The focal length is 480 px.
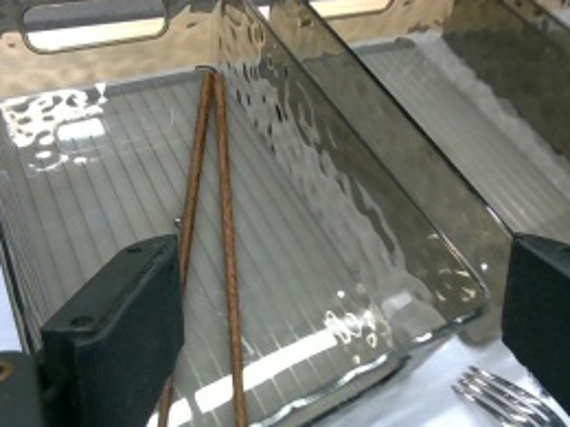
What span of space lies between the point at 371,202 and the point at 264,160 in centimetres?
9.7

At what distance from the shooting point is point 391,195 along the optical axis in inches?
8.39

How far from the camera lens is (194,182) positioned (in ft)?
0.908

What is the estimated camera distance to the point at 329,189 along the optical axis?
0.849 feet

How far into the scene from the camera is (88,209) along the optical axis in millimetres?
265

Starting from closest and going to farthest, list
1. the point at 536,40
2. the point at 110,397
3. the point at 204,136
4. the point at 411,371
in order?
the point at 110,397, the point at 411,371, the point at 204,136, the point at 536,40

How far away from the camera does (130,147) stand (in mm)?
297

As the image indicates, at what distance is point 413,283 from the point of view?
0.218 meters

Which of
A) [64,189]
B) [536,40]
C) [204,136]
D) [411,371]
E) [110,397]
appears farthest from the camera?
[536,40]

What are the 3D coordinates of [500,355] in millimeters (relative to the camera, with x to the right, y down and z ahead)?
(117, 77, 248)

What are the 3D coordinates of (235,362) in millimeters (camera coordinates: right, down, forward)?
(-23, 69, 219)

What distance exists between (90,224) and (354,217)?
0.460 feet

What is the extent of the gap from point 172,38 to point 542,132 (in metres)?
0.269

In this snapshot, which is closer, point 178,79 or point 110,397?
point 110,397

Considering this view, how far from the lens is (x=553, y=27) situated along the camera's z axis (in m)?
0.324

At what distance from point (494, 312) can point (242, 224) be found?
14.1 cm

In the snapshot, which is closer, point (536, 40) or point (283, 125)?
point (283, 125)

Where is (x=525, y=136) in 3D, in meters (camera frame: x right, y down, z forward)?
(0.181, -0.058, 0.352)

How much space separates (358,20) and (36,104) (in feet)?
0.813

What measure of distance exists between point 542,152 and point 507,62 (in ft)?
0.237

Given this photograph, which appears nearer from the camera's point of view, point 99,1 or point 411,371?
point 411,371

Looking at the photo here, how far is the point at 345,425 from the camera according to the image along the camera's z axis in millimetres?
214

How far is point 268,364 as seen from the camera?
0.224 metres
